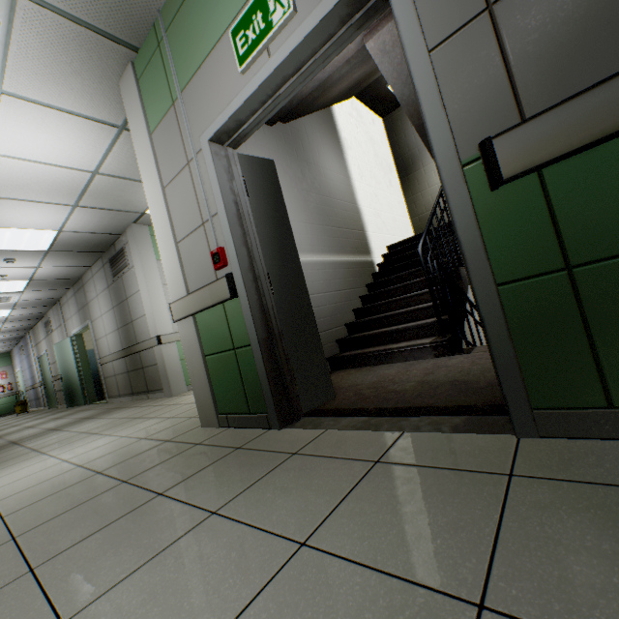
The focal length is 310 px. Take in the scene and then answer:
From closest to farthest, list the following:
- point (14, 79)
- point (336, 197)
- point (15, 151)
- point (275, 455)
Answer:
1. point (275, 455)
2. point (14, 79)
3. point (15, 151)
4. point (336, 197)

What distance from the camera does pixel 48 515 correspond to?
1.68m

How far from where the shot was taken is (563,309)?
1117mm

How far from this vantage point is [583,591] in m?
0.61

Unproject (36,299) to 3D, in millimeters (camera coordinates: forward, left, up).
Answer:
(8836, 7800, 290)

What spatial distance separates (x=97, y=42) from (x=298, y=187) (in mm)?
2453

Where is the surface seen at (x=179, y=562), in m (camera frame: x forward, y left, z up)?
(1.01, 0.43, -0.83)

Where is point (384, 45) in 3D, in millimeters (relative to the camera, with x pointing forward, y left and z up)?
(3148, -763, 2681)

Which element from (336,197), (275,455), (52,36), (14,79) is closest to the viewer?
(275,455)

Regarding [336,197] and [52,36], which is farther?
[336,197]

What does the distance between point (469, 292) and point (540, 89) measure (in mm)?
6487

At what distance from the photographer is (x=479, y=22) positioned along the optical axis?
117 centimetres

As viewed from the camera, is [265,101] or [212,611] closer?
[212,611]

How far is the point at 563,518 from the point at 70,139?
4.87 meters

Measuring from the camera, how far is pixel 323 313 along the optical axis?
162 inches

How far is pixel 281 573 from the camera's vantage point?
858 mm

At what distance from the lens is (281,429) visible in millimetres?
2105

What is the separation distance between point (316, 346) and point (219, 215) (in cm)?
125

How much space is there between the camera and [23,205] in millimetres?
4379

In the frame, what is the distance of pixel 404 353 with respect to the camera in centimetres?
331

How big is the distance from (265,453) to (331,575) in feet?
3.34

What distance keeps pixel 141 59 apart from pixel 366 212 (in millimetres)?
4031

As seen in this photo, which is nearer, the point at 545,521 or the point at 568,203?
the point at 545,521
